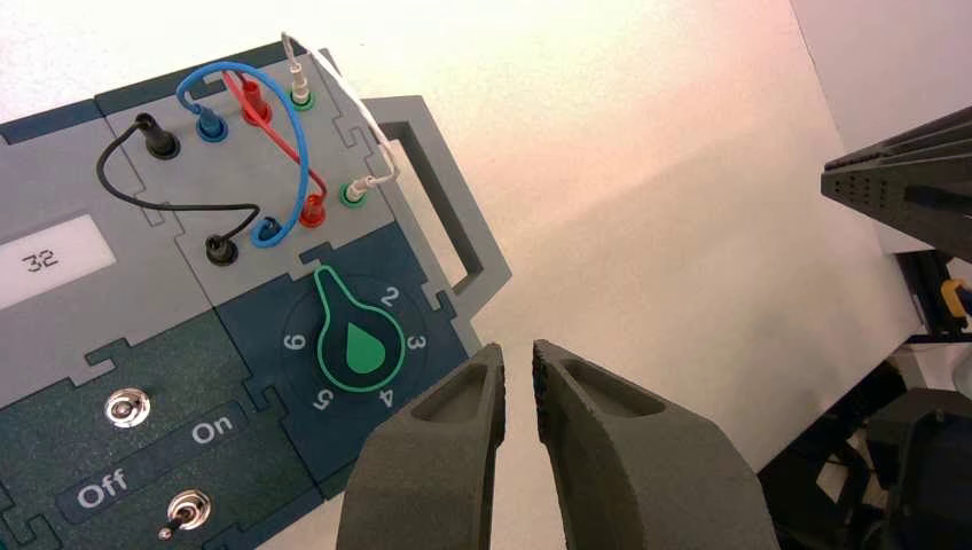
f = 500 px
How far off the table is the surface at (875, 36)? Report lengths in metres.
~0.053 metres
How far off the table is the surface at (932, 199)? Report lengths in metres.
~0.230 metres
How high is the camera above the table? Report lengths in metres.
~0.350 metres
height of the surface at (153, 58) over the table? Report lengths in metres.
~0.000 metres
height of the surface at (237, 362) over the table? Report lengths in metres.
~0.085 metres
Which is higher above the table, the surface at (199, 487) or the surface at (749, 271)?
the surface at (199, 487)
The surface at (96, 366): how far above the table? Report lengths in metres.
~0.085 metres
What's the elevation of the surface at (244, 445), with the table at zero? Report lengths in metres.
~0.085 metres
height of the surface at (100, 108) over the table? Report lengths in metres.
~0.083 metres
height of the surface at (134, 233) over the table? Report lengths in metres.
~0.084 metres
